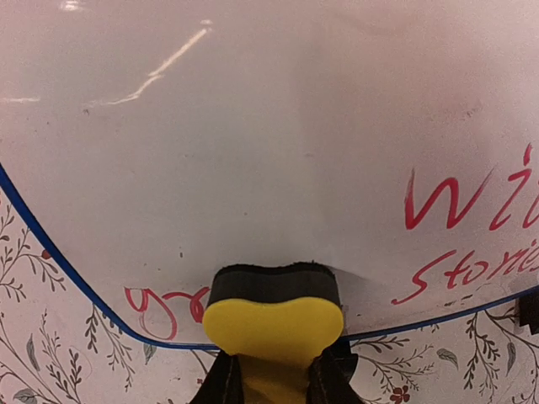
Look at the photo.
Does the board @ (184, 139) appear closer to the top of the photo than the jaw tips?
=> Yes.
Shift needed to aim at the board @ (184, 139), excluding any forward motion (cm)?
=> Approximately 1.9 cm left and 7.5 cm up.
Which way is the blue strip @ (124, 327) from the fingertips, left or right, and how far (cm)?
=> Just about 7.1 cm left.
